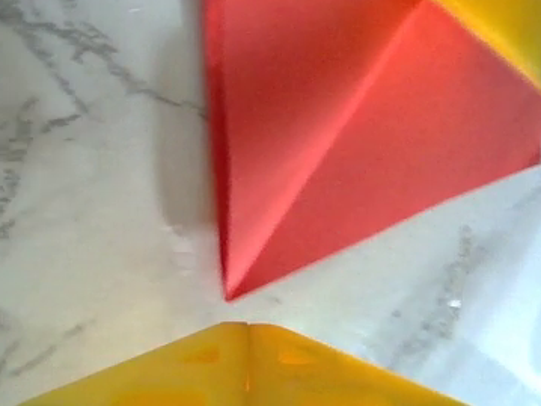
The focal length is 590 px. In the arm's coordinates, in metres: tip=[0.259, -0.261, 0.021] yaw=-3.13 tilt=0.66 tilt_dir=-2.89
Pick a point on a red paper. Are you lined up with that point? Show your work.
Red paper: at (362, 112)
Where the gripper would land, going straight down: (213, 324)
Gap right in the image ≈ 0.030 m
Gap up in the image ≈ 0.035 m
Image right, in the arm's axes = (cos(yaw), sin(yaw)) = (cos(-3.13), sin(-3.13)) = (-1.000, -0.012)
Image up, in the arm's axes = (-sin(yaw), cos(yaw)) = (0.012, -1.000)
Move = gap right × image right + gap up × image up = 0.030 × (-1.000, -0.012) + 0.035 × (0.012, -1.000) = (-0.030, -0.035) m
Target = tip + move = (0.259, -0.261) + (-0.030, -0.035) = (0.229, -0.296) m
Distance to move = √((-0.030)² + (-0.035)²) = 0.046 m
Lined up (within 0.02 m)? 0.046 ≥ 0.02, so no
